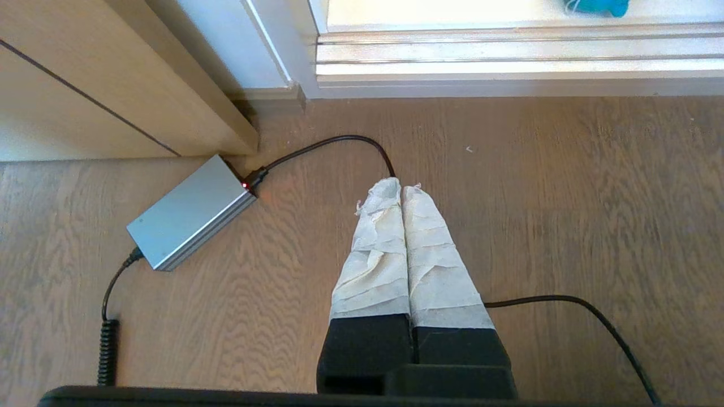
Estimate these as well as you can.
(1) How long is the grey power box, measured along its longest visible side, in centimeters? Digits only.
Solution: 21.7
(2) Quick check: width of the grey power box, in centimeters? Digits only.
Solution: 11.3
